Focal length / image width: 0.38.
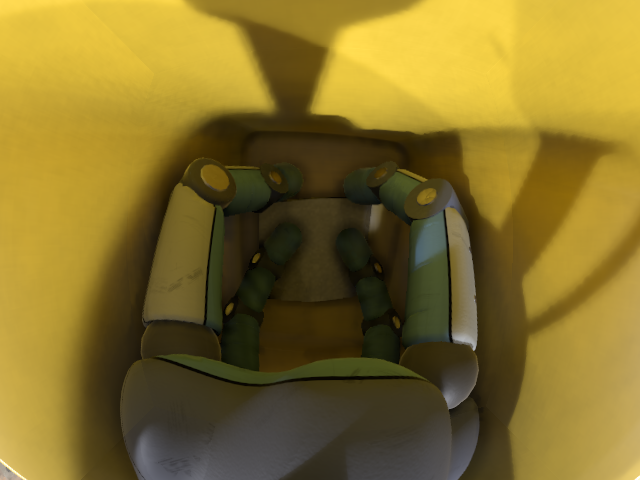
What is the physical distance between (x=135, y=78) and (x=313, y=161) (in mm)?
119

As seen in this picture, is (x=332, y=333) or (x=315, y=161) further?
(x=332, y=333)

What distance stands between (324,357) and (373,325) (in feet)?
0.222

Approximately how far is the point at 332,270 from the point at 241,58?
0.140m

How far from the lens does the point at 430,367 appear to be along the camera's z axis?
41 mm

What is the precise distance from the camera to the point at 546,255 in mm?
39

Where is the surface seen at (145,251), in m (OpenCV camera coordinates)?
(-0.053, 0.003, 0.061)

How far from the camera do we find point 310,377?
3.1 centimetres

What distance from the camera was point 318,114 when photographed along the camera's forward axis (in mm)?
81

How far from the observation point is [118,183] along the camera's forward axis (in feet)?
0.153

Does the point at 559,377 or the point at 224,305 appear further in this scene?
the point at 224,305

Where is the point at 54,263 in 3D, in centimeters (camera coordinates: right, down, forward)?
(-5.3, 0.5, 2.8)

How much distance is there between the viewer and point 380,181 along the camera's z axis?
0.319 feet

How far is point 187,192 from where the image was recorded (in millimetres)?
61

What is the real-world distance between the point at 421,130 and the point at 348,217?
0.075 metres

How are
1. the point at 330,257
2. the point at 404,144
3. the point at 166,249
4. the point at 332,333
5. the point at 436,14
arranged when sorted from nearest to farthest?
the point at 436,14 < the point at 166,249 < the point at 404,144 < the point at 330,257 < the point at 332,333

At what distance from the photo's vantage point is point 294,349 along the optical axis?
176 mm

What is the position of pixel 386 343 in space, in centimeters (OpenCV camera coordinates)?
(3.2, 5.0, 10.8)

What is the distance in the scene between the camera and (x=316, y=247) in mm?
158

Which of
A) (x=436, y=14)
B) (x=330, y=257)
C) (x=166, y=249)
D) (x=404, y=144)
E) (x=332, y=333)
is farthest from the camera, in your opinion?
(x=332, y=333)

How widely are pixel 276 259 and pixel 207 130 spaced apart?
0.079 metres

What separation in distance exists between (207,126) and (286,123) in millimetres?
37

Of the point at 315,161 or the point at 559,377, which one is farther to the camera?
the point at 315,161
